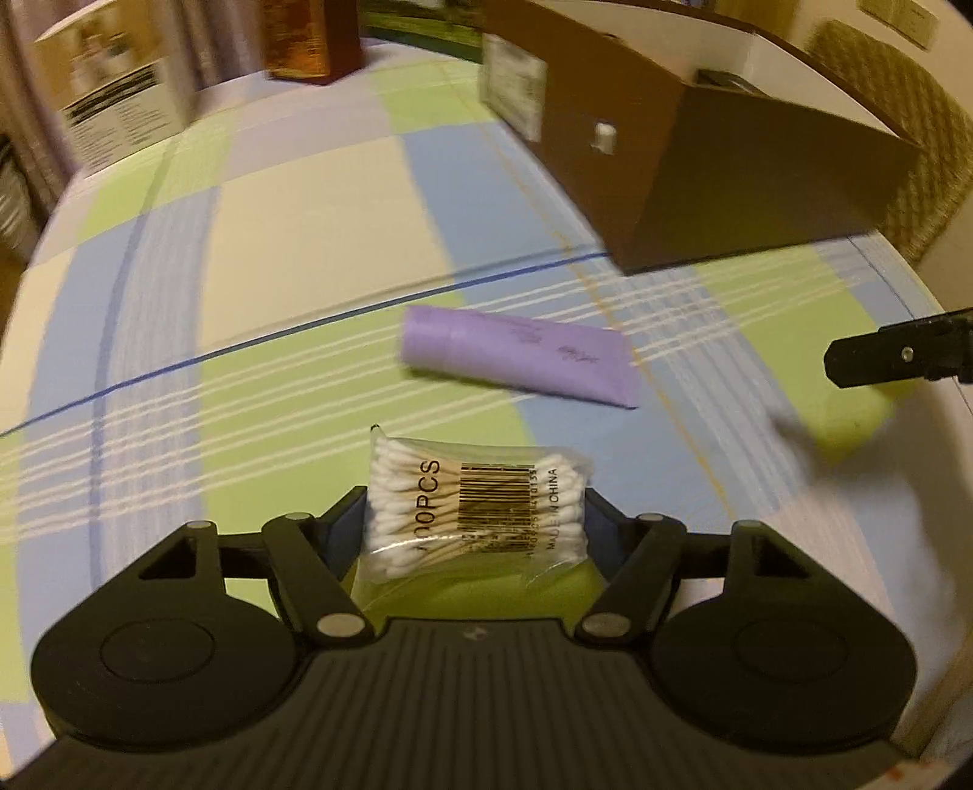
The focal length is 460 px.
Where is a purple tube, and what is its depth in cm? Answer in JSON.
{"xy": [517, 359], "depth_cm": 19.3}
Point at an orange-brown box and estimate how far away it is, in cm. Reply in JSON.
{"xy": [317, 36], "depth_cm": 33.1}
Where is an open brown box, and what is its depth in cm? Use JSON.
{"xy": [730, 152], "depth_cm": 18.0}
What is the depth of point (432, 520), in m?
0.133
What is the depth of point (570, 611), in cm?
15.4
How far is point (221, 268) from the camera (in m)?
0.243
